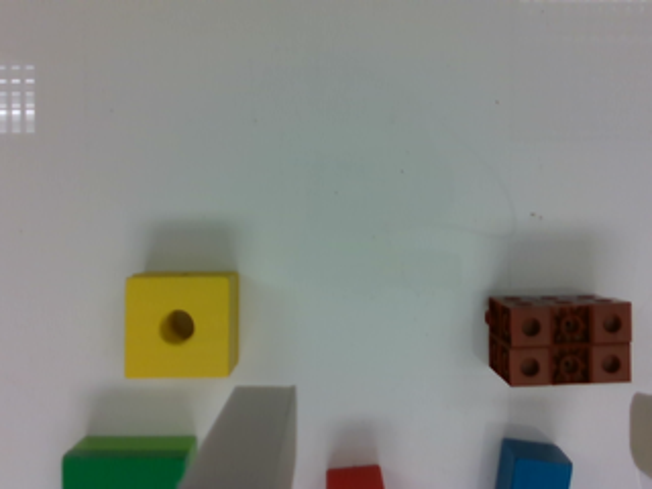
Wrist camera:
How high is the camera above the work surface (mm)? 330 mm
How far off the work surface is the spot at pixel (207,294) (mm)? 30 mm
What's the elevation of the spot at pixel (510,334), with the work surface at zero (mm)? 37 mm
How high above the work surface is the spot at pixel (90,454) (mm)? 26 mm
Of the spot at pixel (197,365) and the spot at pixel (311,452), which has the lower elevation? the spot at pixel (311,452)
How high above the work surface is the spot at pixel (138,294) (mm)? 31 mm
